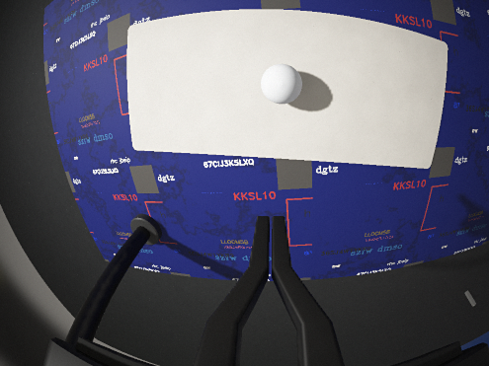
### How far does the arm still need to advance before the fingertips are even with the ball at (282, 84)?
The ball at (282, 84): 260 mm.

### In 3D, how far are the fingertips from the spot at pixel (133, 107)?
It's 449 mm.

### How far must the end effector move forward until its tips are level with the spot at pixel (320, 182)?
It's 271 mm.

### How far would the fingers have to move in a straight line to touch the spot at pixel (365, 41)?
Roughly 384 mm.

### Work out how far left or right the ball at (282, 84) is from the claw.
16 mm to the right, more or less.

